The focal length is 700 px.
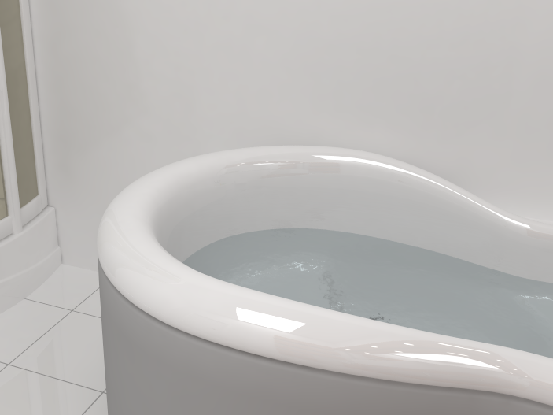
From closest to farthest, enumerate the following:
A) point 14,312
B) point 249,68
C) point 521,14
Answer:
point 521,14 < point 249,68 < point 14,312

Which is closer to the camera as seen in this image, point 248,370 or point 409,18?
point 248,370

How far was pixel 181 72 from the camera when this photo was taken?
2204 mm

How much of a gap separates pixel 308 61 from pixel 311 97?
106 mm

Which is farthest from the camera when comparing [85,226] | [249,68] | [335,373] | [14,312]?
[85,226]

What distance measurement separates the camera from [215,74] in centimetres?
217

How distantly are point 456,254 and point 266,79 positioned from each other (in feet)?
2.49

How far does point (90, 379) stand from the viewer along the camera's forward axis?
6.66 ft

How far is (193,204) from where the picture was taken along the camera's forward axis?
182cm

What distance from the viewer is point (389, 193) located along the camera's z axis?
1954mm

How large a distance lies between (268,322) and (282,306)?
0.04 metres

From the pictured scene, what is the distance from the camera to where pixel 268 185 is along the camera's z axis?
1.97m

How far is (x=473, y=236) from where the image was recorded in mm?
1850

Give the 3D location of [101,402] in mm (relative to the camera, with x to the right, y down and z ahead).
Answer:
(-489, 544, 1941)

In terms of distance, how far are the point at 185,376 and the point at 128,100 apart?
127cm

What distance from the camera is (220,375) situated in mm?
1238

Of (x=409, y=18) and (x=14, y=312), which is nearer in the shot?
(x=409, y=18)

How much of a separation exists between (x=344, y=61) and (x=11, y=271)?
51.7 inches

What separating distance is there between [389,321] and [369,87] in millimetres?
749

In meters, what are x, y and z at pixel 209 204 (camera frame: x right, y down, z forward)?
(-0.18, -0.01, 1.87)

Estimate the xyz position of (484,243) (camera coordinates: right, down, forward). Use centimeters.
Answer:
(53, 9, 183)

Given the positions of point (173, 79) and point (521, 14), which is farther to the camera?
point (173, 79)

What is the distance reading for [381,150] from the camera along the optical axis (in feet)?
6.83
